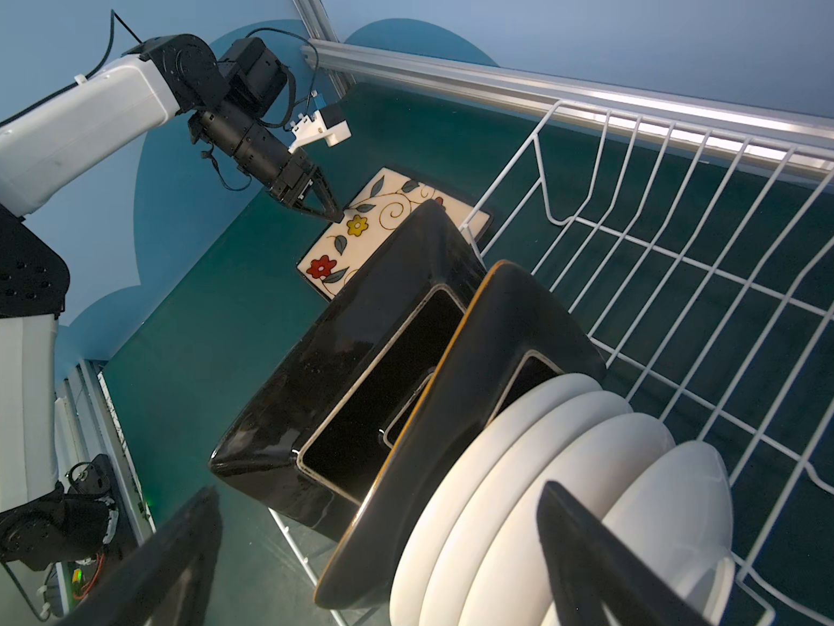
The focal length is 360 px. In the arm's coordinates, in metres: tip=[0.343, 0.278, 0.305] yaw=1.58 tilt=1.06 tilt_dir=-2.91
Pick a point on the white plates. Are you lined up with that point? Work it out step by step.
White plates: at (494, 504)
Where the gripper would land if lowered vertically: (447, 525)
Gap right in the picture ≈ 0.024 m
Gap up in the picture ≈ 0.009 m
Picture right, in the arm's axes = (cos(yaw), sin(yaw)) = (cos(1.58), sin(1.58)) = (-0.009, 1.000)
Picture up, in the arm's axes = (-sin(yaw), cos(yaw)) = (-1.000, -0.009)
Move = gap right × picture right + gap up × picture up = 0.024 × (-0.009, 1.000) + 0.009 × (-1.000, -0.009) = (-0.009, 0.024) m
Goal = tip + move = (0.343, 0.278) + (-0.009, 0.024) = (0.334, 0.302) m
Length of the move = √((-0.009)² + 0.024²) = 0.026 m
Lined up (within 0.02 m)? 0.026 ≥ 0.02, so no
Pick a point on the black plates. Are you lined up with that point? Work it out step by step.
Black plates: at (355, 346)
Where the gripper would land if lowered vertically: (447, 525)
Gap right in the picture ≈ -0.045 m
Gap up in the picture ≈ 0.090 m
Picture right, in the arm's axes = (cos(yaw), sin(yaw)) = (cos(1.58), sin(1.58)) = (-0.009, 1.000)
Picture up, in the arm's axes = (-sin(yaw), cos(yaw)) = (-1.000, -0.009)
Move = gap right × picture right + gap up × picture up = -0.045 × (-0.009, 1.000) + 0.090 × (-1.000, -0.009) = (-0.090, -0.046) m
Goal = tip + move = (0.343, 0.278) + (-0.090, -0.046) = (0.253, 0.232) m
Length of the move = √((-0.090)² + (-0.046)²) = 0.101 m
Lined up (within 0.02 m)? 0.101 ≥ 0.02, so no
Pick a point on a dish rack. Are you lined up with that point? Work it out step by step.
Dish rack: at (678, 240)
Where the gripper would land if lowered vertically: (447, 525)
Gap right in the picture ≈ 0.222 m
Gap up in the picture ≈ 0.233 m
Picture right, in the arm's axes = (cos(yaw), sin(yaw)) = (cos(1.58), sin(1.58)) = (-0.009, 1.000)
Picture up, in the arm's axes = (-sin(yaw), cos(yaw)) = (-1.000, -0.009)
Move = gap right × picture right + gap up × picture up = 0.222 × (-0.009, 1.000) + 0.233 × (-1.000, -0.009) = (-0.235, 0.220) m
Goal = tip + move = (0.343, 0.278) + (-0.235, 0.220) = (0.108, 0.498) m
Length of the move = √((-0.235)² + 0.220²) = 0.322 m
Lined up (within 0.02 m)? 0.322 ≥ 0.02, so no
